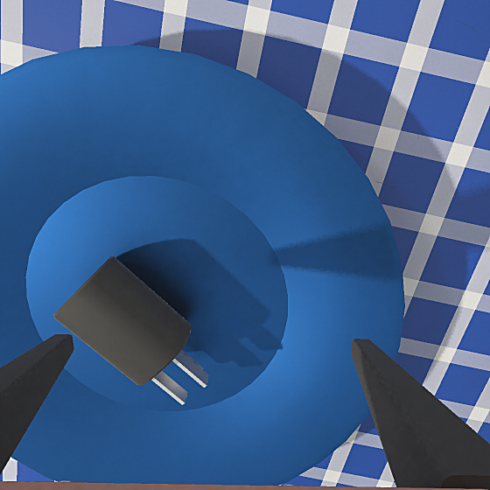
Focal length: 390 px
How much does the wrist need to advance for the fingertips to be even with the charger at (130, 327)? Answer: I'd say 1.8 centimeters.
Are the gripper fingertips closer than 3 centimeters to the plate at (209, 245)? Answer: no
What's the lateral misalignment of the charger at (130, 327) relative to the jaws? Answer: About 3.1 centimeters left, I think.
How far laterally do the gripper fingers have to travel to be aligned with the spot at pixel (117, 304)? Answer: Estimate: 3.6 centimeters left.
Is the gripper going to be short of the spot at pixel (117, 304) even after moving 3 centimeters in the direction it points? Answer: no
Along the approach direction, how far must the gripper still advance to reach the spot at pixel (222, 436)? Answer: 3.9 centimeters in the pointing direction.
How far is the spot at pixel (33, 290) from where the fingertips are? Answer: About 9.2 centimeters.
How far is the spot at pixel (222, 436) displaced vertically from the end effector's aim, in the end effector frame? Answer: Looks like 7.4 centimeters down.
